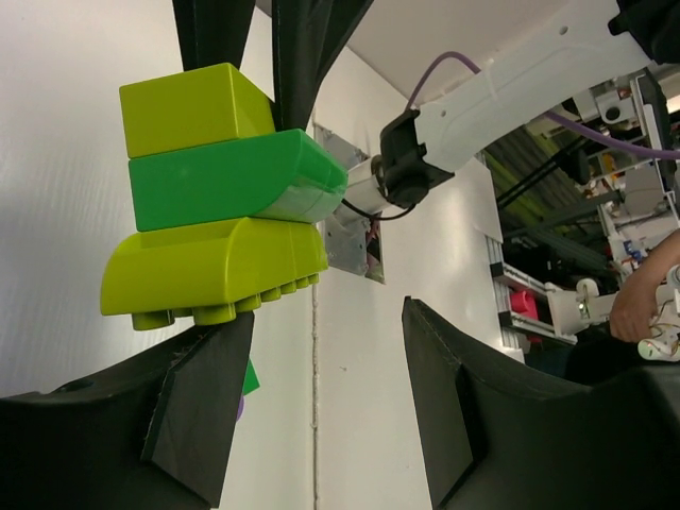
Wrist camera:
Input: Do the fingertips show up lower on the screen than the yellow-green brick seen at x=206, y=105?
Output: Yes.
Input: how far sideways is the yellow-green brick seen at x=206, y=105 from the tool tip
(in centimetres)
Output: Probably 2.7 centimeters left.
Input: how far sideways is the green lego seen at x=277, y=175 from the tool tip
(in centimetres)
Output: Probably 0.9 centimeters left.
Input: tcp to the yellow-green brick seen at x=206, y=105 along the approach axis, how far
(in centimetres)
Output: About 1.3 centimeters along the axis.
